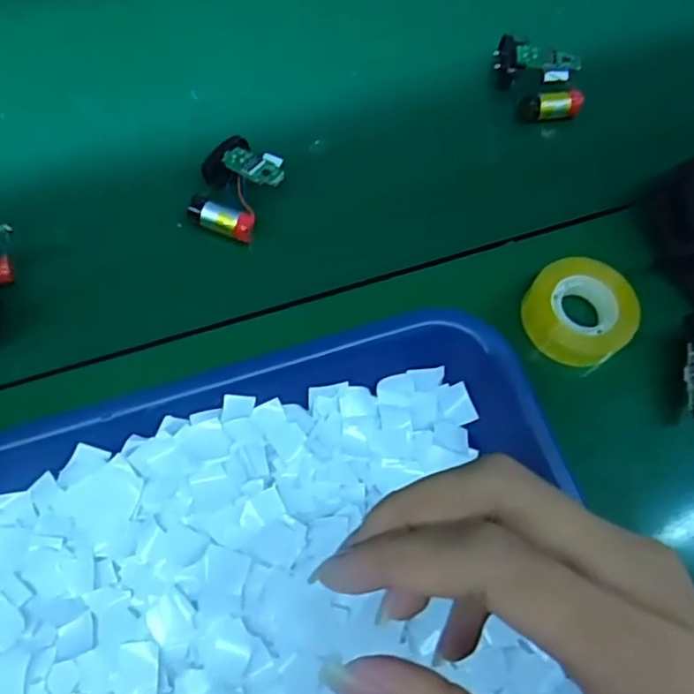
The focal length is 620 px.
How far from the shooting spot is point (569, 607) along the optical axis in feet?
0.450

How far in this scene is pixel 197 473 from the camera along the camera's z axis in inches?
10.62

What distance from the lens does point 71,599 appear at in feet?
0.860

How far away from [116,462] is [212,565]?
0.064 meters

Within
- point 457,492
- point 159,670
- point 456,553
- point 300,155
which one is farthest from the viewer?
point 300,155

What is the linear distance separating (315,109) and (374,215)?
0.083 metres

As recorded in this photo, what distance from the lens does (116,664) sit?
0.244 m

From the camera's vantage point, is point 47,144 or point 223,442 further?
point 47,144

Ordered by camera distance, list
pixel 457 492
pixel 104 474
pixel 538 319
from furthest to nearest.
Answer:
pixel 538 319
pixel 104 474
pixel 457 492

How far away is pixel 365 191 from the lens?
0.376 m

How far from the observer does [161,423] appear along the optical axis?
278 millimetres

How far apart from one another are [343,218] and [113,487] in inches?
7.77

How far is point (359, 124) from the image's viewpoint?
1.270 feet

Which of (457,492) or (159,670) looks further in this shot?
(159,670)

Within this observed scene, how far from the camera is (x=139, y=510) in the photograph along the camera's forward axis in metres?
0.269

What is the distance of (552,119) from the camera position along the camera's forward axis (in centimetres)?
39.4

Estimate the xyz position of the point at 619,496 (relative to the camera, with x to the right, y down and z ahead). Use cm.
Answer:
(15.0, 8.2, 33.8)

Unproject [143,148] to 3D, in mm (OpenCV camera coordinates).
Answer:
(-120, -117, 365)

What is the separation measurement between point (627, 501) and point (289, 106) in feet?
1.009

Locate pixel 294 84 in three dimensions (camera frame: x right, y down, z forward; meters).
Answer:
(-0.034, -0.169, 0.396)

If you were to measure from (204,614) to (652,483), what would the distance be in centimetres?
24.1

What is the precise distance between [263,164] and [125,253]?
92 mm
